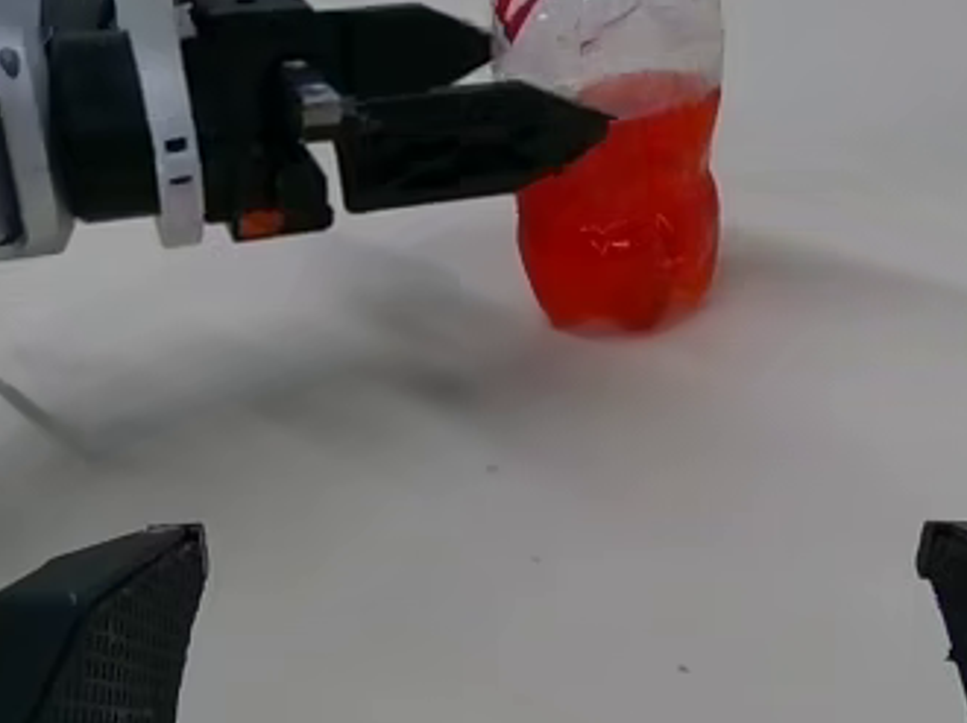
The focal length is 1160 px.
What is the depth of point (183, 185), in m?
0.300
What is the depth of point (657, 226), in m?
0.344
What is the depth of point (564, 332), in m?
0.377
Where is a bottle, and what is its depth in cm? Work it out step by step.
Position in the image: (608, 1)
Endpoints: (496, 39), (722, 39)
Size in the image = 722 - 496 = 226 px
Real size: about 6.3 cm
Distance = focal length * real size / size in the image = 1160 * 6.3 / 226 = 32.3 cm
